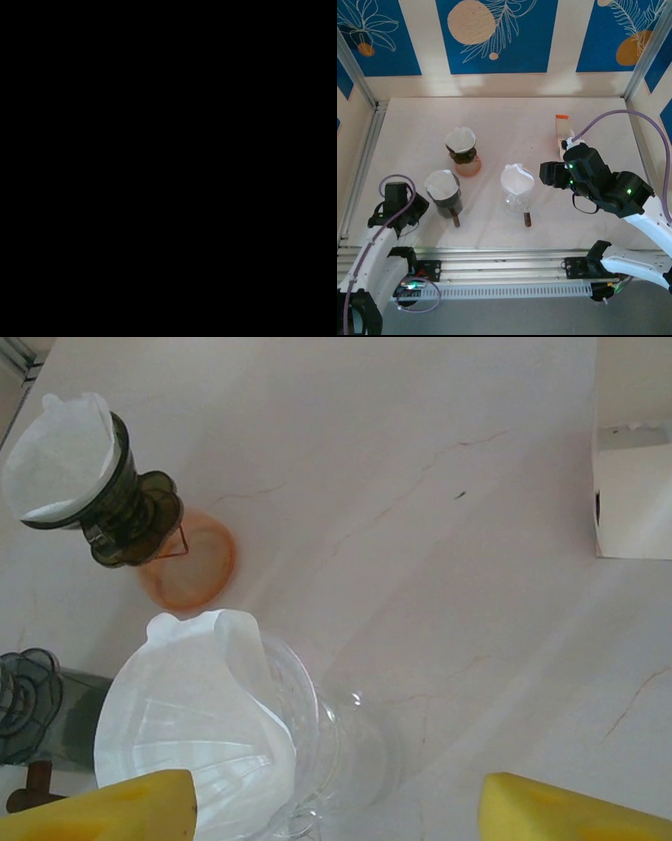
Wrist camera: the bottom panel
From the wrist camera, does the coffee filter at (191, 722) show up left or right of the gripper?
left
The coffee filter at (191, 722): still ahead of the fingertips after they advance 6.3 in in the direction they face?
no
